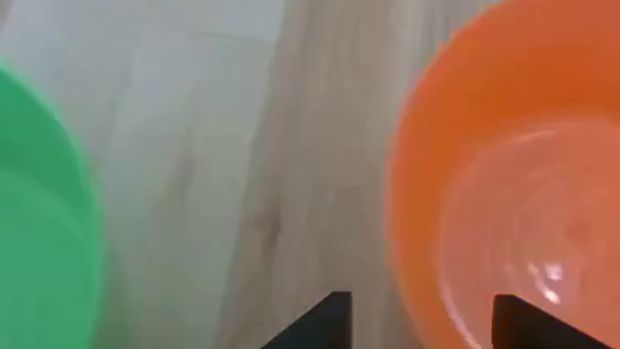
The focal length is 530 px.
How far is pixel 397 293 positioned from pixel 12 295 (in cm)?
10.3

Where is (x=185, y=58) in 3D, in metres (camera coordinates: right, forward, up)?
(-0.040, 0.183, 0.037)

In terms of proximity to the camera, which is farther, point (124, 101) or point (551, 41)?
point (124, 101)

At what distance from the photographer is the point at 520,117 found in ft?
0.501

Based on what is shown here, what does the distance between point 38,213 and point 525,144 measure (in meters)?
0.144

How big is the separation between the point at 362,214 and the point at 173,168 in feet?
0.191

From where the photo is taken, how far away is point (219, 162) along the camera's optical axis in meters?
0.166

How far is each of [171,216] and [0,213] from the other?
0.047 m

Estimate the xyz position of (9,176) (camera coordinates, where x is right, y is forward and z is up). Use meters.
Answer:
(-0.085, 0.163, -0.001)

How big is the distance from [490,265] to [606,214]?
0.041 m

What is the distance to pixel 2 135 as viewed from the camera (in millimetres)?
152

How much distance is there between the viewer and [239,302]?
0.147m

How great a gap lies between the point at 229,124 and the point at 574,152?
0.108 m

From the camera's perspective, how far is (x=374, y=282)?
14.8cm

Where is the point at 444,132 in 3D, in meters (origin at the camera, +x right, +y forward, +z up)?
(0.034, 0.134, 0.011)

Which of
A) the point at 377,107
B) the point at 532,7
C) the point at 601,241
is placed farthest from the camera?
the point at 377,107

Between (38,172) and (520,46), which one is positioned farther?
(38,172)

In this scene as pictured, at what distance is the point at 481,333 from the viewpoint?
0.136 meters

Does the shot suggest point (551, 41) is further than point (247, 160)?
No

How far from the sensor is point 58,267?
0.501 ft

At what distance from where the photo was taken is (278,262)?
0.152 meters

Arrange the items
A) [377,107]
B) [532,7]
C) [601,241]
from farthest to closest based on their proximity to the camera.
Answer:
[377,107], [601,241], [532,7]

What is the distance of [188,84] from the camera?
17.9 centimetres
